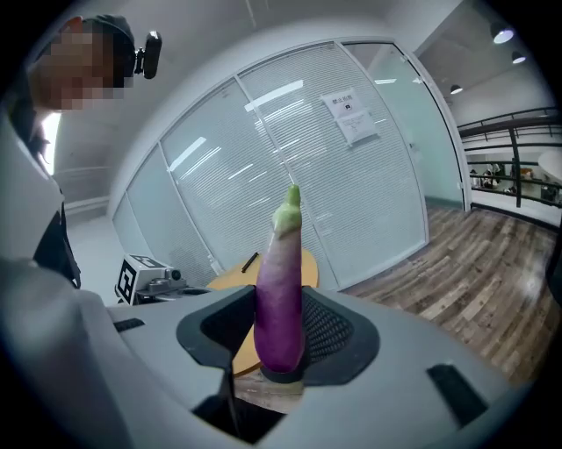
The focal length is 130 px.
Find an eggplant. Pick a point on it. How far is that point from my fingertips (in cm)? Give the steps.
Where the fingertips would meet: at (271, 284), depth: about 10.7 cm
Eggplant: at (282, 298), depth: about 9.8 cm
Forward = object depth - fingertip depth = 9.8 - 10.7 = -0.9 cm
Right of the fingertips: about 0.9 cm
Down from the fingertips: about 0.8 cm
Total distance = sqrt(forward^2 + right^2 + down^2) = sqrt((-0.9)^2 + 0.9^2 + 0.8^2) = 1.5 cm
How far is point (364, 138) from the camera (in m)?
0.87
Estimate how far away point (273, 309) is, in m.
0.10
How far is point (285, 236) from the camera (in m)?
0.11
